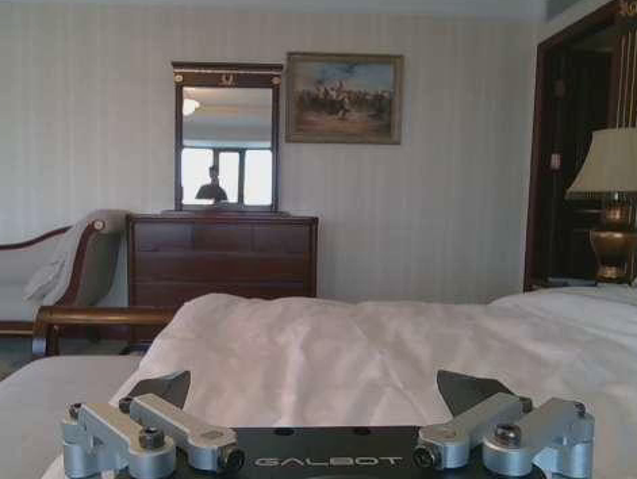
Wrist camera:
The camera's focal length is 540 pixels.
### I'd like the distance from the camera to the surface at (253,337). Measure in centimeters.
around 126.8 centimeters

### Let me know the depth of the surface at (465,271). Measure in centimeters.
around 389.7 centimeters

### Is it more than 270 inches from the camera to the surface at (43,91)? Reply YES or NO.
NO

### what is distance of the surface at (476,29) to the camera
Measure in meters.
around 3.809 meters

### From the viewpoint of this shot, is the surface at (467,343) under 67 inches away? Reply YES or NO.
YES

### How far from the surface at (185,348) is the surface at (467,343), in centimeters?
around 63.7 centimeters

